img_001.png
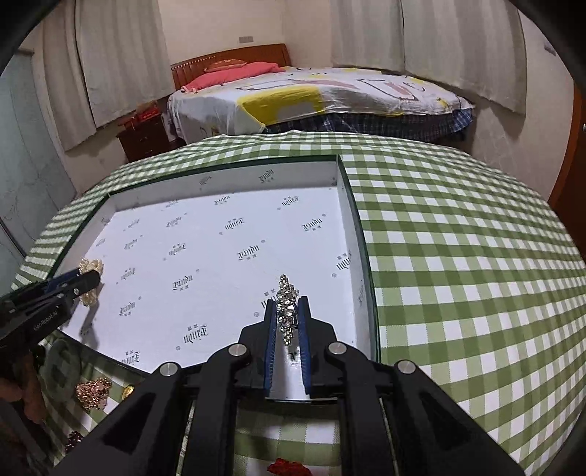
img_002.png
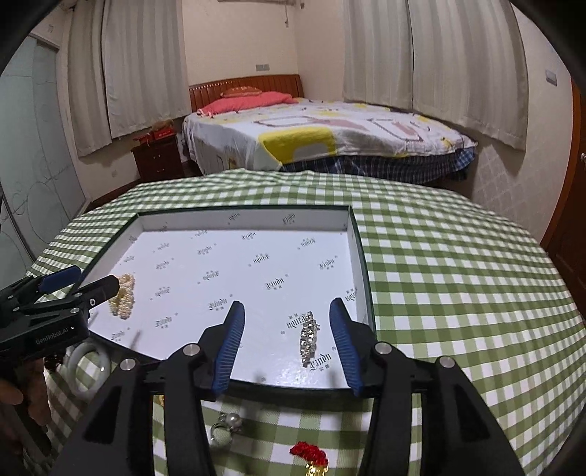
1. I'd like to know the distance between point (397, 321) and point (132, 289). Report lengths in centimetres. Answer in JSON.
{"value_cm": 28.6}
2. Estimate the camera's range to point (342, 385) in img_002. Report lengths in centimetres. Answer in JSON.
{"value_cm": 13.8}
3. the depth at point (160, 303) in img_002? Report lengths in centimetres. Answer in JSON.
{"value_cm": 20.7}
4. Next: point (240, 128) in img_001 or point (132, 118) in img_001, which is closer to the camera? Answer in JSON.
{"value": "point (240, 128) in img_001"}
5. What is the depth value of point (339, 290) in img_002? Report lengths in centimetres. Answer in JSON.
{"value_cm": 20.6}
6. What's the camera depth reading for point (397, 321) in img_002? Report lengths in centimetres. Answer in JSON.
{"value_cm": 17.5}
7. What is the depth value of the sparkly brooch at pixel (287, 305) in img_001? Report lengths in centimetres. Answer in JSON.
{"value_cm": 12.3}
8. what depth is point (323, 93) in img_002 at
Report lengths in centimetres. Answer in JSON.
{"value_cm": 205.1}
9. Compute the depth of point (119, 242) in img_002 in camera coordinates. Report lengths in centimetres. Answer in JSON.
{"value_cm": 27.1}
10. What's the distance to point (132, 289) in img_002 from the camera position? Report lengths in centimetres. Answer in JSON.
{"value_cm": 22.1}
